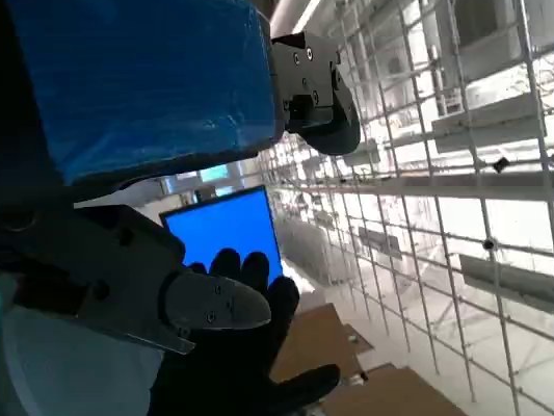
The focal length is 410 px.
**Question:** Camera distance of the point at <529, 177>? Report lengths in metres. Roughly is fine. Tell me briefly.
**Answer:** The depth of the point at <529, 177> is 2.4 m.

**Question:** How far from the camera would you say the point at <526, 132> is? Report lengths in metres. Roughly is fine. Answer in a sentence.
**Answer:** The camera's distance to the point at <526, 132> comes out to 2.4 m.

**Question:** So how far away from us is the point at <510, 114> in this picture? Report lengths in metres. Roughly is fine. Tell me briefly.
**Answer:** The point at <510, 114> sits 2.5 m from the camera.

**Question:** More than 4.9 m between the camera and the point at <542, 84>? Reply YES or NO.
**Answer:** NO

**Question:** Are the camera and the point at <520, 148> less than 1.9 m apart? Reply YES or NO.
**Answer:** NO

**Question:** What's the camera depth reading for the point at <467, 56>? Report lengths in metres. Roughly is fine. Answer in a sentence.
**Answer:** The camera is separated from the point at <467, 56> by 2.7 m.

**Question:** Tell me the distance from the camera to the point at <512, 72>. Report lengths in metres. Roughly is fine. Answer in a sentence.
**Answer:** Seen from the camera, the point at <512, 72> lies at a depth of 2.4 m.

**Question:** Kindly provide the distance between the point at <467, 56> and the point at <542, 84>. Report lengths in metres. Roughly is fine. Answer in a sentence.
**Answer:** The vector from the point at <467, 56> to the point at <542, 84> has a length of 0.6 m.

